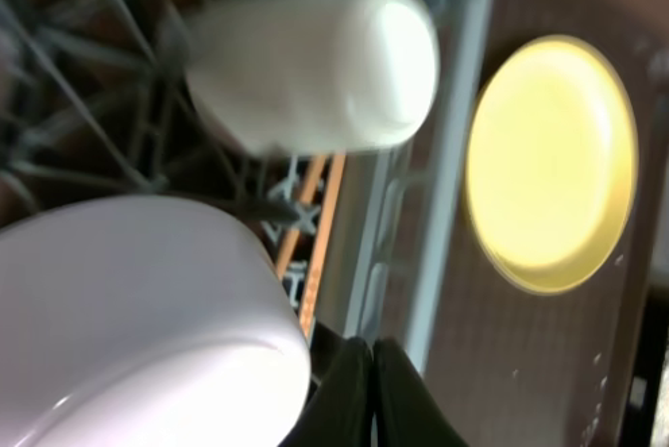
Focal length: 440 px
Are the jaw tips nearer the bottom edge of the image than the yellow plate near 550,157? Yes.
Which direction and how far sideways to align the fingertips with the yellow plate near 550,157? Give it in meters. 0.148 m right, approximately.
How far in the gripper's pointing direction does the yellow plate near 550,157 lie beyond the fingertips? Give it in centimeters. 26.2 cm more.
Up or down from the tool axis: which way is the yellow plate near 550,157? It's down in the gripper's frame.
